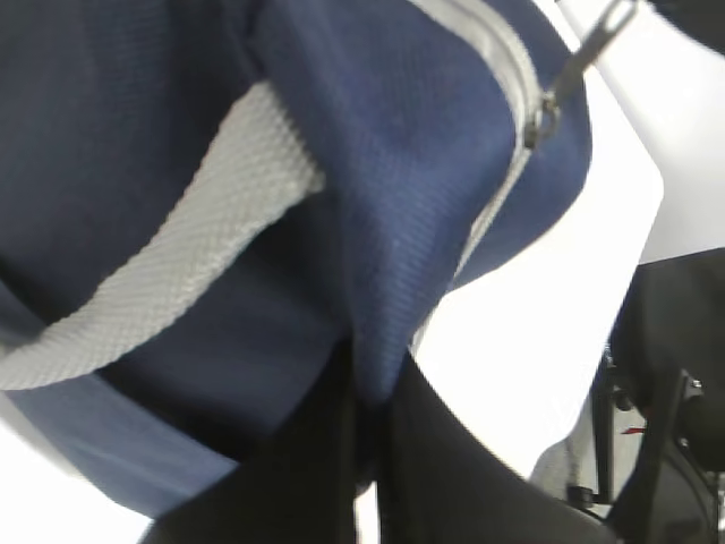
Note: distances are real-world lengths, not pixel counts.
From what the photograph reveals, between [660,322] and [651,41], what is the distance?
0.73 metres

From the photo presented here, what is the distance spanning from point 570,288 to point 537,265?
0.05 meters

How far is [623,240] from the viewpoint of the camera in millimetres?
596

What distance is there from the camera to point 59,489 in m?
0.26

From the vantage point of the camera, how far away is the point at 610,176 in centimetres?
61.4

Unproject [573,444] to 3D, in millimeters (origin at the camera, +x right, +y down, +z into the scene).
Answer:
(527, 478, 1402)

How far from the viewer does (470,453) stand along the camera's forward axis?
76 mm

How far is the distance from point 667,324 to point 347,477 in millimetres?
1293

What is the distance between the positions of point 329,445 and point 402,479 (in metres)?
0.01

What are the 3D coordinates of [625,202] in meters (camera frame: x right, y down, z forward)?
(0.292, -0.056, 0.622)

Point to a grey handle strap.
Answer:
[171, 282]

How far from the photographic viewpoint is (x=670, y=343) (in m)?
1.16

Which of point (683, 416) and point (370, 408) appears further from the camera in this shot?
point (683, 416)

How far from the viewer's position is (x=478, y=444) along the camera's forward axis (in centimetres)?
7.7

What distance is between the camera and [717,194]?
2.290 ft

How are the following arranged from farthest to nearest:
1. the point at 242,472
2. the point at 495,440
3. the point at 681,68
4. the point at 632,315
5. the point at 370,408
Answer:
the point at 632,315, the point at 681,68, the point at 495,440, the point at 370,408, the point at 242,472

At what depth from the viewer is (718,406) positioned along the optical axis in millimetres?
512

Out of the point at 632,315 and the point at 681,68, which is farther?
the point at 632,315
